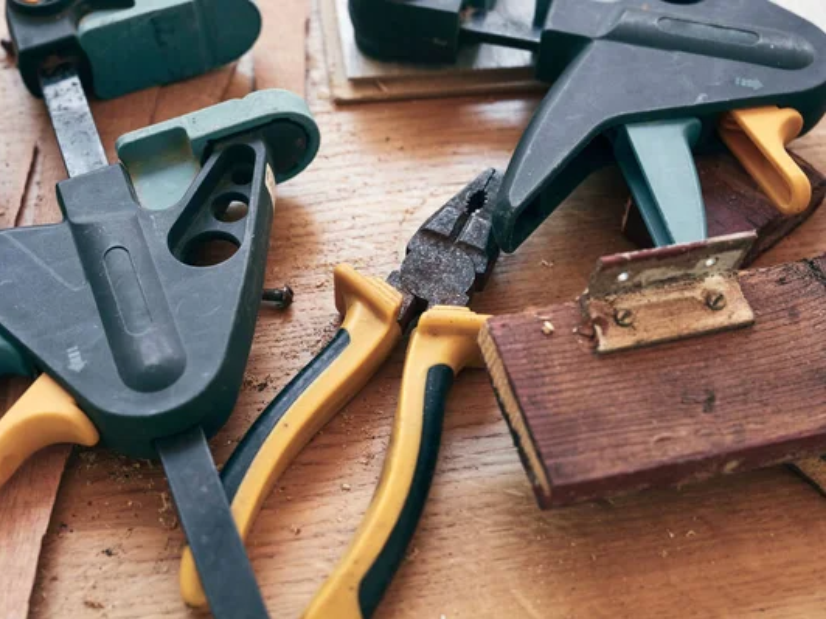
Q: Measure the width of the green handle clamp seen at (663, 177) from the image.
A: Something like 2.5 centimeters.
Q: How wide should I open the fingers to get around the plier jaw?
A: Maybe 3.0 centimeters.
Q: Please work out how wide the pliers is.
A: That'd be about 4.8 centimeters.
Q: open gripper how much for the metal hinge plate seen at (668, 293)?
A: About 2.9 centimeters.
Q: Give me the longest visible dimension of the yellow grip seen at (309, 404).
A: It's 12.5 centimeters long.
Q: What is the longest measurement of the plier jaw?
A: Estimated 6.4 centimeters.
Q: The metal hinge plate seen at (668, 293), length end to end?
A: It's about 5.0 centimeters long.
Q: what depth is the plier jaw at
A: 46.7 centimeters from the camera.
